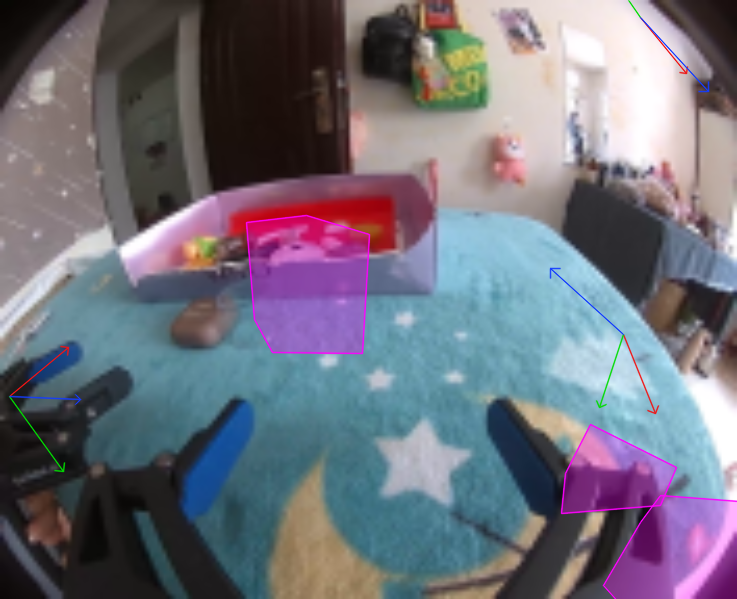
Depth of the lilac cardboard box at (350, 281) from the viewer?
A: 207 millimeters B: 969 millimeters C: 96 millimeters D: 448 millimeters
A
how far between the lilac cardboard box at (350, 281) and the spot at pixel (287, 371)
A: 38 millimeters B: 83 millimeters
B
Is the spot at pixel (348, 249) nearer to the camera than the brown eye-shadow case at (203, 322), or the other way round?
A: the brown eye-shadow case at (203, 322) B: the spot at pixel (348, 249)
A
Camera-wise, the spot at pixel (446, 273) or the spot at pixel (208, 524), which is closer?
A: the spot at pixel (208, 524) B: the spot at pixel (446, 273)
A
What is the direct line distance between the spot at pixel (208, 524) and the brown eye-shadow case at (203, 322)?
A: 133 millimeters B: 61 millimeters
A
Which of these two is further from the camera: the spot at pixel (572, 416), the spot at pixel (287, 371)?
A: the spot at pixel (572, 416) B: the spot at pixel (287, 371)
B
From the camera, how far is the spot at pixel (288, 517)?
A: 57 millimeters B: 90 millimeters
B
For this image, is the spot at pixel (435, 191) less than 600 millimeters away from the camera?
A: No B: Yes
A
